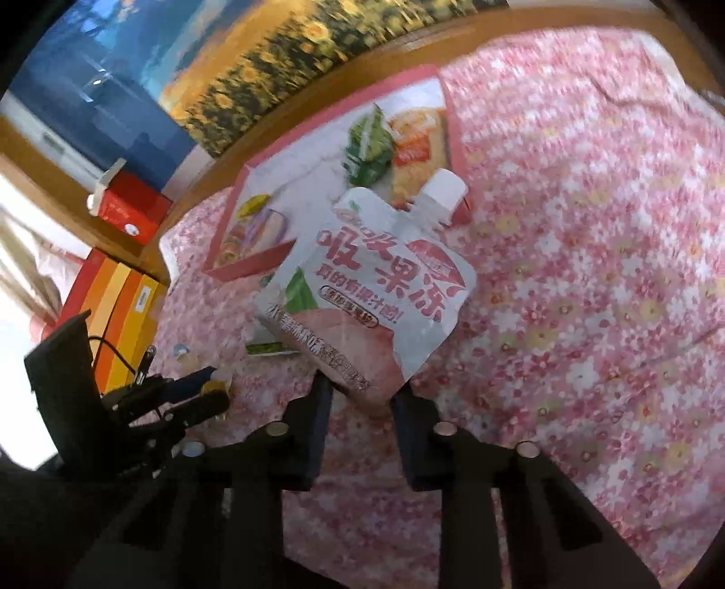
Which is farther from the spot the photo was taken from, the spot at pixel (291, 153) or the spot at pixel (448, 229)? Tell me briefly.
The spot at pixel (291, 153), I'd say.

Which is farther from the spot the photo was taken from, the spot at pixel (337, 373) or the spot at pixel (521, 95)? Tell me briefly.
The spot at pixel (521, 95), I'd say.

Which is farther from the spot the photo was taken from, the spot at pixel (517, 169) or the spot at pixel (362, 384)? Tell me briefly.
The spot at pixel (517, 169), I'd say.

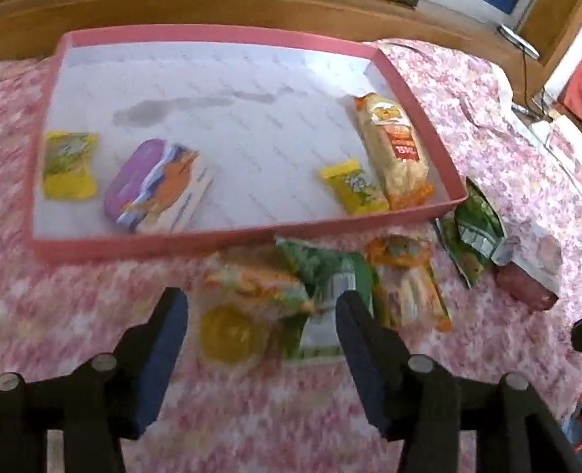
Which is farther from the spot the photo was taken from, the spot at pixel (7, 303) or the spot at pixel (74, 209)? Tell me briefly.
The spot at pixel (74, 209), I'd say.

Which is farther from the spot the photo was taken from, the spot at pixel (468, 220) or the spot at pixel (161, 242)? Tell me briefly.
The spot at pixel (468, 220), I'd say.

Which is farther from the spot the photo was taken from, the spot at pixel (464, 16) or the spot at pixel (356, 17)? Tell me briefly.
The spot at pixel (464, 16), I'd say.

